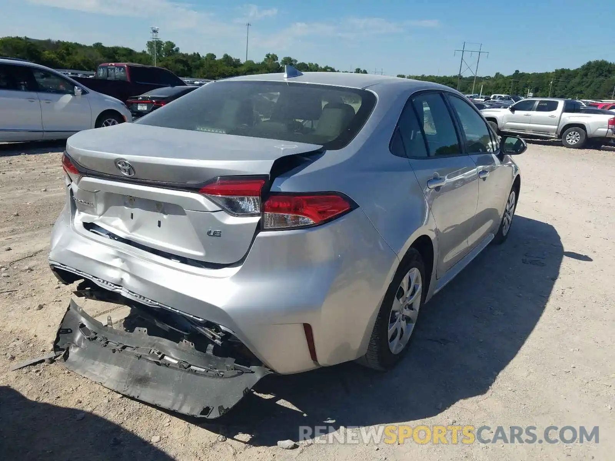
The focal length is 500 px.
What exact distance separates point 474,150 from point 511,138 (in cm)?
103

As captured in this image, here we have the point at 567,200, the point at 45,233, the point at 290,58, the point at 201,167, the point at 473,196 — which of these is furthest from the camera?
the point at 290,58

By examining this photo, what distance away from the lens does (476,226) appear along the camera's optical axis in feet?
13.9

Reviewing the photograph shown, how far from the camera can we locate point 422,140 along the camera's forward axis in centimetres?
331

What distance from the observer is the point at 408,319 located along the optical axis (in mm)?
3164

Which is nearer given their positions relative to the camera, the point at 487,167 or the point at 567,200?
the point at 487,167

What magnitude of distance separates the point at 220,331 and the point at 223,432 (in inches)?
22.9

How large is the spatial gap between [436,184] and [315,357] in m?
1.45

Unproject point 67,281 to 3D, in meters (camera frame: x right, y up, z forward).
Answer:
(-1.36, -0.29, 2.85)

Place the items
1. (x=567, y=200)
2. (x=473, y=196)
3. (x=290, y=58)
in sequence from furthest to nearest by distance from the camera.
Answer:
(x=290, y=58) > (x=567, y=200) > (x=473, y=196)

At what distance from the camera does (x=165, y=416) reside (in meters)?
2.58

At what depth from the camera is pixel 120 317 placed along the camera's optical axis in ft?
11.3

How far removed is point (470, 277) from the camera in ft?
15.5

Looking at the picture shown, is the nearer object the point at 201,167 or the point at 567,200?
the point at 201,167

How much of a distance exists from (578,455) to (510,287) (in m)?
2.16

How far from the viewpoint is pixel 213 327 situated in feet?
7.46

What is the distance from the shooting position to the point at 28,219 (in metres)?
5.39

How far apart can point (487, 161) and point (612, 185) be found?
748 cm

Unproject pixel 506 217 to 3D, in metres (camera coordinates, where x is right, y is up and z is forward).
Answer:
(2.22, 0.15, 5.63)

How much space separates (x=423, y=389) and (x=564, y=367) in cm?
107

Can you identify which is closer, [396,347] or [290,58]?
[396,347]

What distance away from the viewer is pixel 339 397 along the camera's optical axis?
282cm

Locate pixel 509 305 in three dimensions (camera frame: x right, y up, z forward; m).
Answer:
(1.67, -0.62, 4.16)
